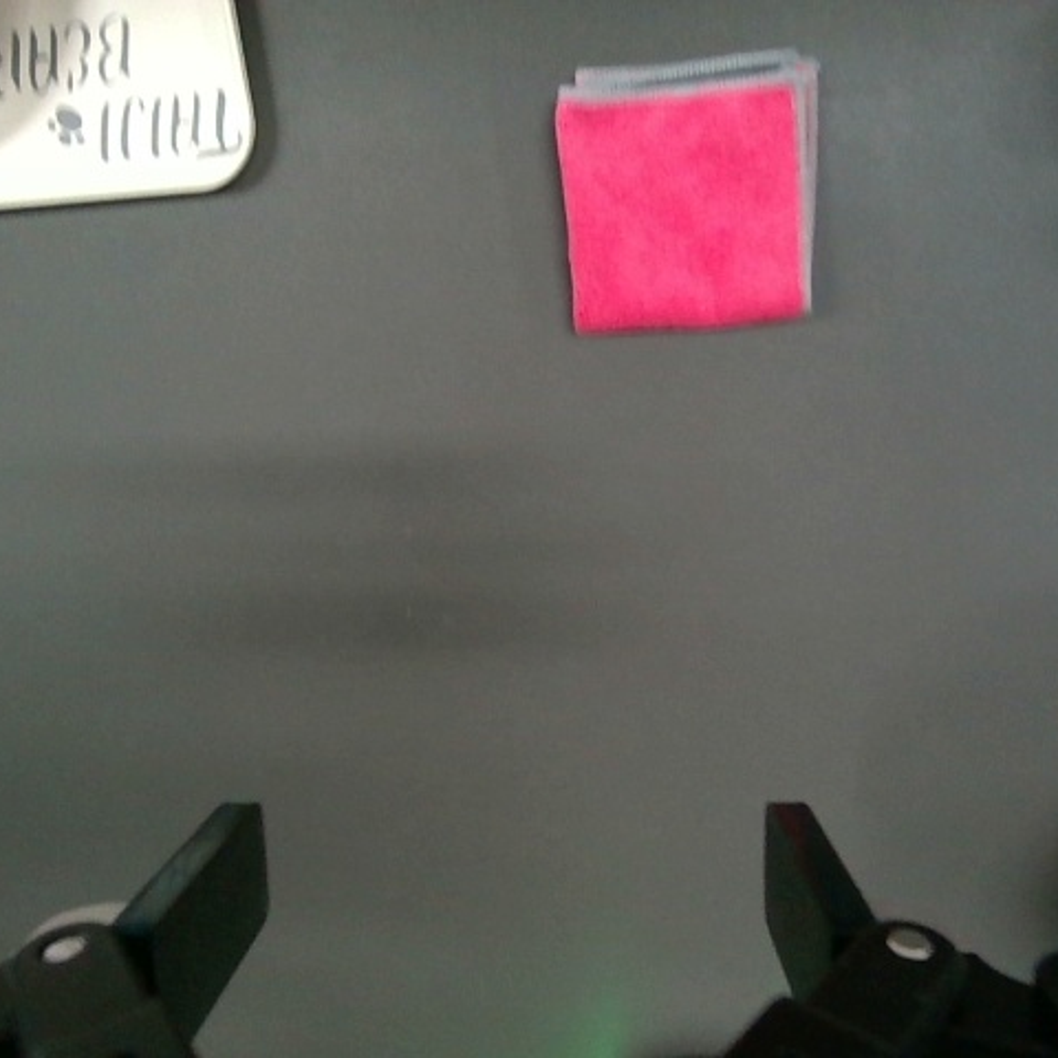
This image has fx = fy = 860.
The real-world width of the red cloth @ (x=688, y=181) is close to 12.2 cm.
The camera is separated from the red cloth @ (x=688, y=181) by 42.2 cm.
